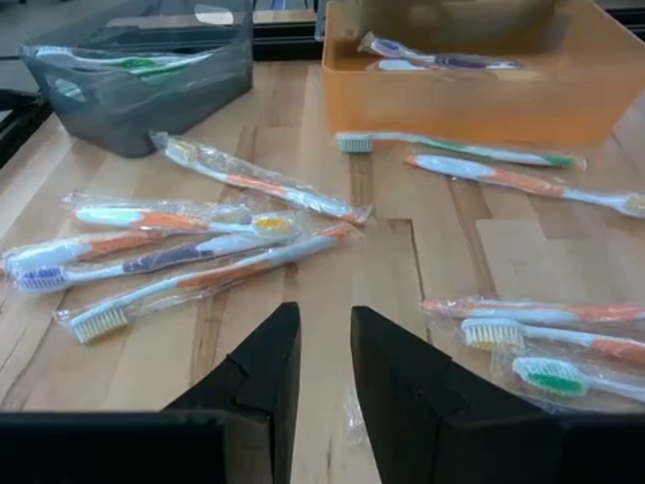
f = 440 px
The picture puts pixel (x=414, y=213) at a depth of 32.4 cm.
The grey bin located at (x=143, y=81) and pixel (x=117, y=180) are 8.7 cm apart.
The straight-line distance between pixel (x=465, y=225) and pixel (x=332, y=308) is 11.9 cm.
For pixel (x=368, y=360) versus the grey bin located at (x=143, y=81), the deeper object is the grey bin located at (x=143, y=81).
